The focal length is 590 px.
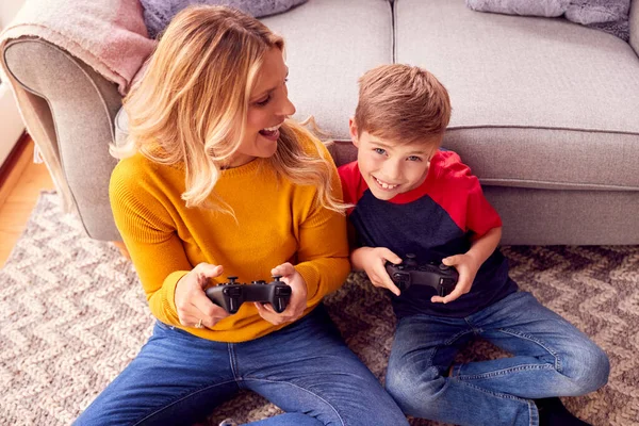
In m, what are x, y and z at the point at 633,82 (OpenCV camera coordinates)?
(0.63, -0.26, 1.19)

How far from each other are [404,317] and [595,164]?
47cm

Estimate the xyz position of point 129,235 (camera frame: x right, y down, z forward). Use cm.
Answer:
(-31, 4, 98)

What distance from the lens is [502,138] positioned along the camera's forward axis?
1112mm

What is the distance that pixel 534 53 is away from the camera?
1272 mm

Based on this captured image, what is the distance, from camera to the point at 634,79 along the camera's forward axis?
1.20 m

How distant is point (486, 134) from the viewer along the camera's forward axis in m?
1.11

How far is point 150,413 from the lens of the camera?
99 centimetres

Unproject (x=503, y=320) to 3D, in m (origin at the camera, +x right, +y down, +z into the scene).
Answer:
(0.35, 0.20, 1.12)

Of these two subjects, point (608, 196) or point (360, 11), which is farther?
point (360, 11)

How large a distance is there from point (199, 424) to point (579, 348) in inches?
27.8

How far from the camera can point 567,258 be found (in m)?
1.39

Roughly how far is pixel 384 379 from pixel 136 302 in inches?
23.2

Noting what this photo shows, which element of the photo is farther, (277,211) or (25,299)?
(25,299)

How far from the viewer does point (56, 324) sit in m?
1.31

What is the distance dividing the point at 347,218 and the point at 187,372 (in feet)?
1.33

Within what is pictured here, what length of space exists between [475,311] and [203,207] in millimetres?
556

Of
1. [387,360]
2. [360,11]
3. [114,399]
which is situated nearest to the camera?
[114,399]

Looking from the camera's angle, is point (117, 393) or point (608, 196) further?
point (608, 196)

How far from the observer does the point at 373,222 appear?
110 cm

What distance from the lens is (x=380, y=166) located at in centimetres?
97

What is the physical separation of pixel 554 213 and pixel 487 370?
38 centimetres

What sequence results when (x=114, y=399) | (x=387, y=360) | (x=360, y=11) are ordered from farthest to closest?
(x=360, y=11), (x=387, y=360), (x=114, y=399)
